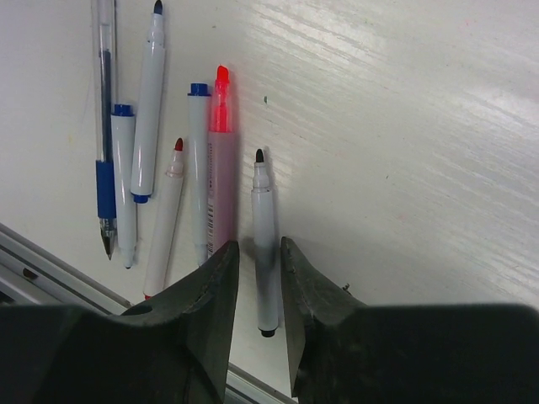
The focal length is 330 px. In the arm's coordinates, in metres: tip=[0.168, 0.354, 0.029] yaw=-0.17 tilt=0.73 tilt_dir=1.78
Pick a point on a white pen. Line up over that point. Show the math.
White pen: pixel (266, 269)
Where the gripper would land: (259, 247)
Gap right in the picture ~ 0.004 m
Gap up in the picture ~ -0.011 m
Picture right, in the arm's axes = (cos(yaw), sin(yaw)) = (cos(-0.17), sin(-0.17)) = (0.986, -0.169)
Picture up, in the arm's axes = (-sin(yaw), cos(yaw)) = (0.169, 0.986)
Move = gap right * picture right + gap up * picture up = 0.004 * (0.986, -0.169) + (-0.011) * (0.169, 0.986) = (0.002, -0.012) m
Target = tip + move = (0.168, 0.354) + (0.002, -0.012) = (0.170, 0.342) m
Distance to move = sqrt(0.002**2 + (-0.012)**2) = 0.012 m
Lined up before the move (within 0.02 m)? 0.012 < 0.02, so yes
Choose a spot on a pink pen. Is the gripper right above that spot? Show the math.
Pink pen: pixel (221, 138)
Where the gripper would land: (259, 247)
Gap right in the picture ~ -0.013 m
Gap up in the picture ~ 0.047 m
Picture right, in the arm's axes = (cos(yaw), sin(yaw)) = (cos(-0.17), sin(-0.17)) = (0.986, -0.169)
Picture up, in the arm's axes = (-sin(yaw), cos(yaw)) = (0.169, 0.986)
Move = gap right * picture right + gap up * picture up = -0.013 * (0.986, -0.169) + 0.047 * (0.169, 0.986) = (-0.005, 0.049) m
Target = tip + move = (0.168, 0.354) + (-0.005, 0.049) = (0.163, 0.403) m
Distance to move = sqrt((-0.005)**2 + 0.049**2) = 0.049 m
Lined up (within 0.02 m)? 0.049 >= 0.02, so no
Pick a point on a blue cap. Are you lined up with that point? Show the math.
Blue cap: pixel (199, 88)
Where the gripper would land: (259, 247)
Gap right in the picture ~ -0.022 m
Gap up in the picture ~ 0.067 m
Picture right, in the arm's axes = (cos(yaw), sin(yaw)) = (cos(-0.17), sin(-0.17)) = (0.986, -0.169)
Picture up, in the arm's axes = (-sin(yaw), cos(yaw)) = (0.169, 0.986)
Move = gap right * picture right + gap up * picture up = -0.022 * (0.986, -0.169) + 0.067 * (0.169, 0.986) = (-0.010, 0.070) m
Target = tip + move = (0.168, 0.354) + (-0.010, 0.070) = (0.158, 0.424) m
Distance to move = sqrt((-0.010)**2 + 0.070**2) = 0.071 m
Lined up (within 0.02 m)? 0.071 >= 0.02, so no
